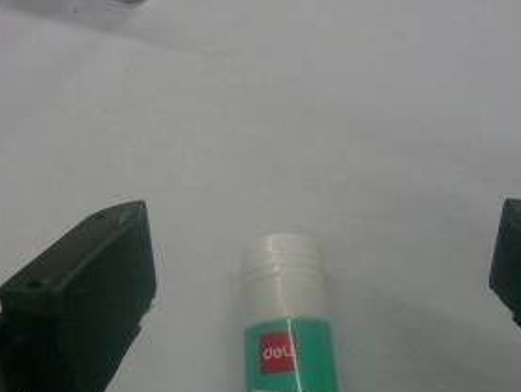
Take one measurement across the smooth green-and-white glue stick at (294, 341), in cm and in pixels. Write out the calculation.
True span ~ 2.3 cm
Opposite edges: (246, 343), (331, 340)
Span in the image = sqrt((331 - 246)**2 + (343 - 340)**2) = 85 px
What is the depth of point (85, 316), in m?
0.069
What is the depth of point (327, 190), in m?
0.155
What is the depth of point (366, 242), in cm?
14.4
